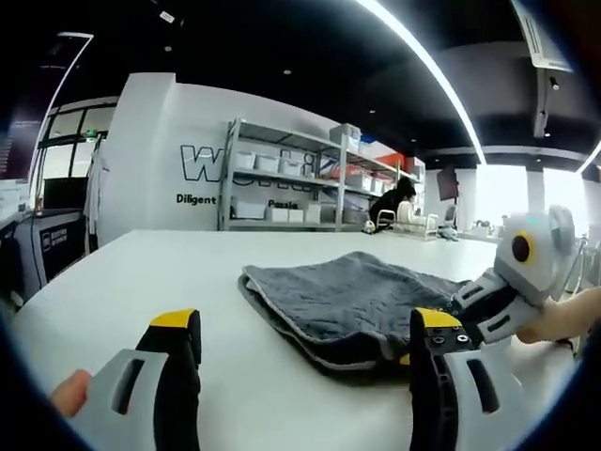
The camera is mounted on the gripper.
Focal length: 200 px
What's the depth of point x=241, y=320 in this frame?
roughly 21.1 cm
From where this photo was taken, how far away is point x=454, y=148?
roughly 401.6 cm
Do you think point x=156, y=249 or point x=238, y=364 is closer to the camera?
point x=238, y=364
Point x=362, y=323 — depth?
roughly 19.2 cm
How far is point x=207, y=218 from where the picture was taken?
roughly 238.4 cm
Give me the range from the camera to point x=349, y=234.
roughly 123.8 cm
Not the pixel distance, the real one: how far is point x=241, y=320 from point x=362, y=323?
roughly 14.1 cm
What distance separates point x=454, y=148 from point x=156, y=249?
roughly 618.4 cm
